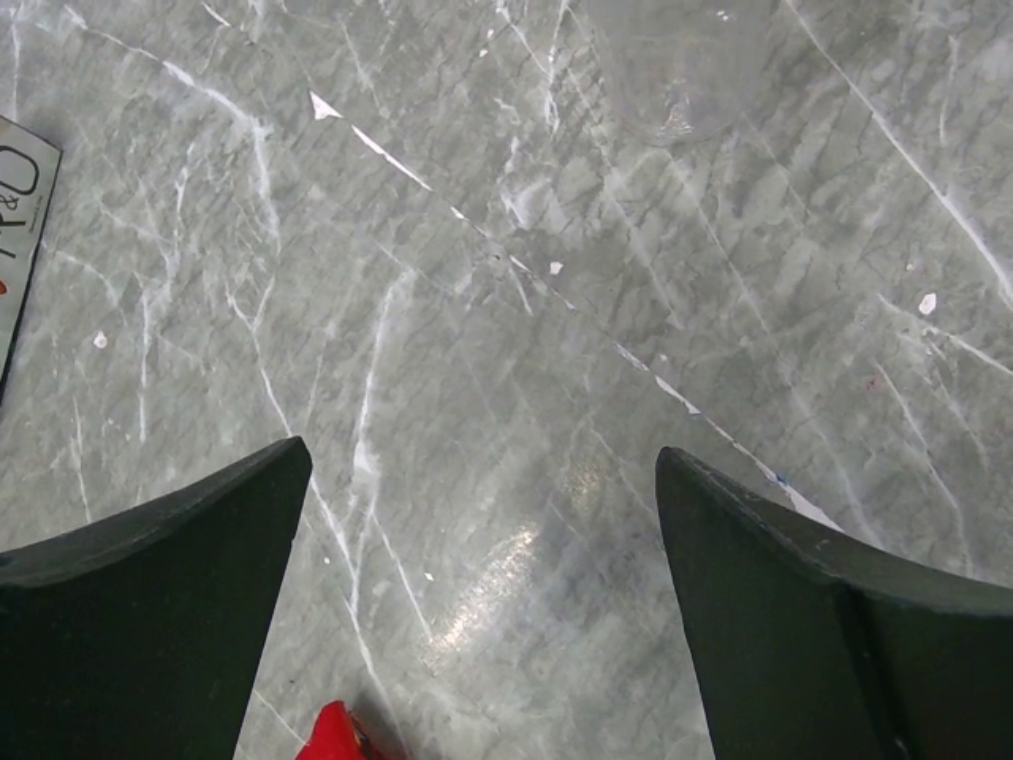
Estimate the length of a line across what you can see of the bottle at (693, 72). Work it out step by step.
Physical size: about 6.7 cm
Edge pixels: (603, 72), (758, 72)
Size in pixels = 758 - 603 = 155 px
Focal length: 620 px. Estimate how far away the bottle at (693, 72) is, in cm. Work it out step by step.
Distance = focal length * physical size / size in pixels = 620 * 6.7 / 155 = 26.8 cm
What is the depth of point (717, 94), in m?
0.264
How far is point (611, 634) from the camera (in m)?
0.237
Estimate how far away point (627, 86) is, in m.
0.277
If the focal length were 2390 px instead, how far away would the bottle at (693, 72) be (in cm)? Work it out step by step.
Distance = focal length * physical size / size in pixels = 2390 * 6.7 / 155 = 103.3 cm
